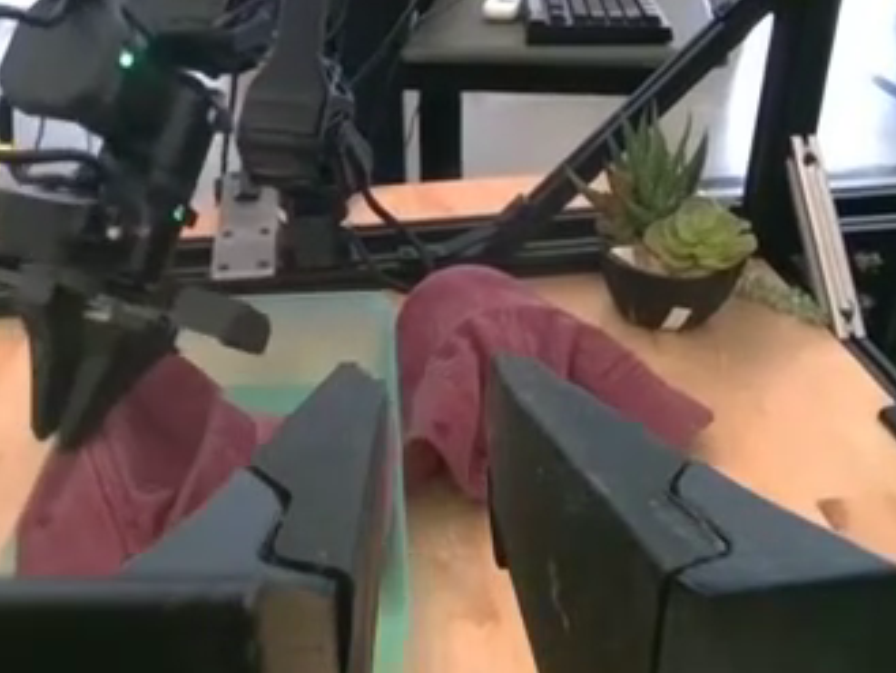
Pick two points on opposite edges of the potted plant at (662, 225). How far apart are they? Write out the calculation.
Actual span ~ 13.9 cm
Endpoints: (622, 142), (708, 318)
Span in pixels = sqrt((708 - 622)**2 + (318 - 142)**2) = 196 px
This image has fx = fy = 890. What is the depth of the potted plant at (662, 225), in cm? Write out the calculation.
Depth = focal length * actual span / span in pixels = 890 * 13.9 / 196 = 63.1 cm
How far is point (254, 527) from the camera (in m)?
0.064
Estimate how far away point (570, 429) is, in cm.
8.1
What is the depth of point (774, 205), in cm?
68.0
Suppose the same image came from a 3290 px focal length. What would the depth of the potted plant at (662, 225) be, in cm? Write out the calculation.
Depth = focal length * actual span / span in pixels = 3290 * 13.9 / 196 = 233.3 cm
